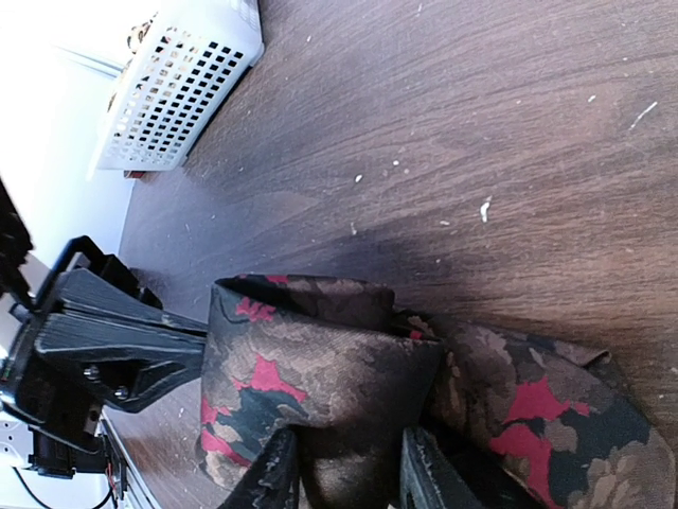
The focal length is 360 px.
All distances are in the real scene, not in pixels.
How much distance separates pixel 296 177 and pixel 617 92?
16.5 cm

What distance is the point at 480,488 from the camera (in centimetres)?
7.1

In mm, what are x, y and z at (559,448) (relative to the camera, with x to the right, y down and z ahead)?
(52, 48, 68)

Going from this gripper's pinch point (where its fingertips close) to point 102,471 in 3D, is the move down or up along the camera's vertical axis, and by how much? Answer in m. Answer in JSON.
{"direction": "down", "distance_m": 0.284}

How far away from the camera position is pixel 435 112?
139mm

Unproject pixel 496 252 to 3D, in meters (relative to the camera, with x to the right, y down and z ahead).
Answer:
(0.049, 0.000, 0.109)

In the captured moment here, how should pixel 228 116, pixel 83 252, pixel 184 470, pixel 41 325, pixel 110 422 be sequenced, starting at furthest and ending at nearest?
pixel 110 422, pixel 228 116, pixel 184 470, pixel 83 252, pixel 41 325

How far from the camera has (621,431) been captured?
6.1cm

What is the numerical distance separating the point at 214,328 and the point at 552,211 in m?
0.109

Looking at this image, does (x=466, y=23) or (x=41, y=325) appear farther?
(x=466, y=23)

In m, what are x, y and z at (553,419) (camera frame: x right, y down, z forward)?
(0.052, 0.041, 0.072)

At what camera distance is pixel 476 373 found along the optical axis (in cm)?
9.2

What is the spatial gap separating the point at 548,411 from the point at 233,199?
0.785 ft

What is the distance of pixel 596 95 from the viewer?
91 mm

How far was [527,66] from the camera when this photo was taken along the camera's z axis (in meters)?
0.112

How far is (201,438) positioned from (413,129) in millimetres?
145

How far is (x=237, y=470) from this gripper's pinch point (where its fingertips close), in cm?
3.8

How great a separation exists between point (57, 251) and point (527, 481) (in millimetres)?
809

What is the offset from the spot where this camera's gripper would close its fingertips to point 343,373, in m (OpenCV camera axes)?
(-0.002, -0.026, -0.009)

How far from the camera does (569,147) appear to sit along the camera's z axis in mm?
96

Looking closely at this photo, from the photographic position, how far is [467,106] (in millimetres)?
128

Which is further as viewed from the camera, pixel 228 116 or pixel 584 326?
pixel 228 116

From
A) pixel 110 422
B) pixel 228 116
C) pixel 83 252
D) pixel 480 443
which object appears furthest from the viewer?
pixel 110 422

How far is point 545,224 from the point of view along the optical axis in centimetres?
9.9

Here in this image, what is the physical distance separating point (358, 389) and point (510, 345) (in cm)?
4.4

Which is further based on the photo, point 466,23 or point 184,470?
point 184,470

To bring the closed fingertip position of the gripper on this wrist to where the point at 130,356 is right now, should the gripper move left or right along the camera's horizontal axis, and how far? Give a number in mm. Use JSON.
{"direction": "left", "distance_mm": 86}
